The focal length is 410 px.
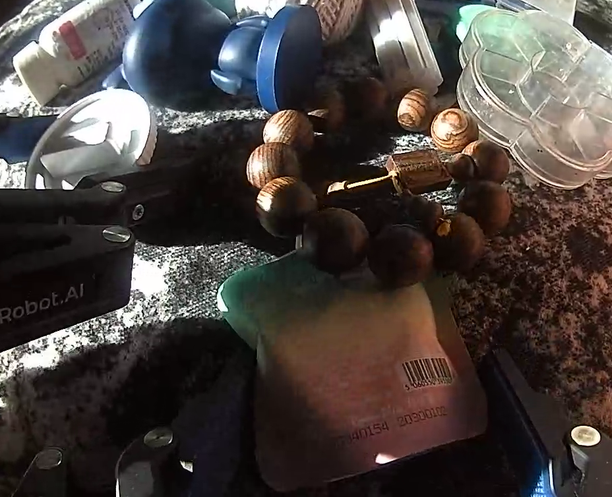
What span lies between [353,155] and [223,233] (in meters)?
0.06

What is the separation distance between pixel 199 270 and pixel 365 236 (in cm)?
6.3

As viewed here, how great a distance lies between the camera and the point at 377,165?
0.16 meters

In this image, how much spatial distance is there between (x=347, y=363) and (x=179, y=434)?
49 mm

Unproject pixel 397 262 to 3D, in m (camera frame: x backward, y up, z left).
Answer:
(-0.117, -0.004, -0.027)

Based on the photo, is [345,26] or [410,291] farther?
[345,26]

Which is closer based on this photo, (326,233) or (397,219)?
(326,233)

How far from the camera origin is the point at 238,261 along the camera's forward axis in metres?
0.15

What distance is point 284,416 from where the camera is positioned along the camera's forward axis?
4.01 inches

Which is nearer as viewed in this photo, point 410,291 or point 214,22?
point 410,291

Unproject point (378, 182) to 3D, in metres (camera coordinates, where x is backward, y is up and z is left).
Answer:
(-0.142, 0.024, -0.026)

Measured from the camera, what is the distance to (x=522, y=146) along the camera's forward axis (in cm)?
15.2

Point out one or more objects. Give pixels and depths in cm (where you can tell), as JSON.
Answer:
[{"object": "clear flower-shaped box", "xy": [545, 97]}, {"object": "wooden bead bracelet", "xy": [373, 176]}, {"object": "flat foil pouch", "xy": [361, 380], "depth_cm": 10.3}]

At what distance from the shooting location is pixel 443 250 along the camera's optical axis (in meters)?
0.13

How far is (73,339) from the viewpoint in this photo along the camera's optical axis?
0.14m

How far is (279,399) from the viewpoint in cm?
10.4

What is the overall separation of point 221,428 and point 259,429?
2.0 centimetres

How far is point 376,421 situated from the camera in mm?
97
